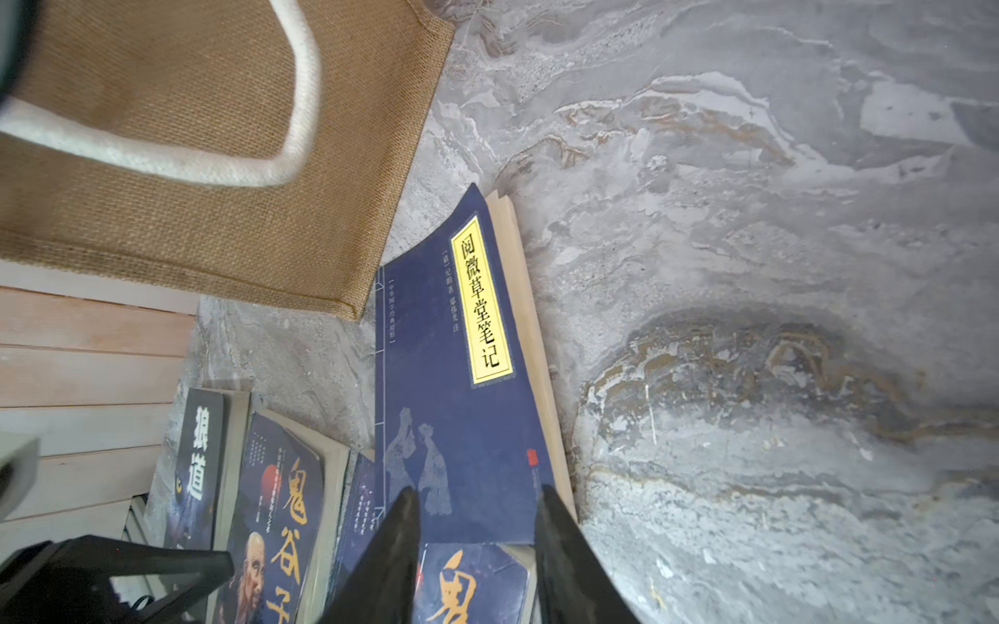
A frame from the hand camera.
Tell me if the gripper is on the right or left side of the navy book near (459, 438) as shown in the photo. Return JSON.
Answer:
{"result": "right"}
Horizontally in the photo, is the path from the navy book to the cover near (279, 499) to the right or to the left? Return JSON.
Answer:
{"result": "left"}
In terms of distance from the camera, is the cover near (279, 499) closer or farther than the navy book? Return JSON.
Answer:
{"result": "farther"}
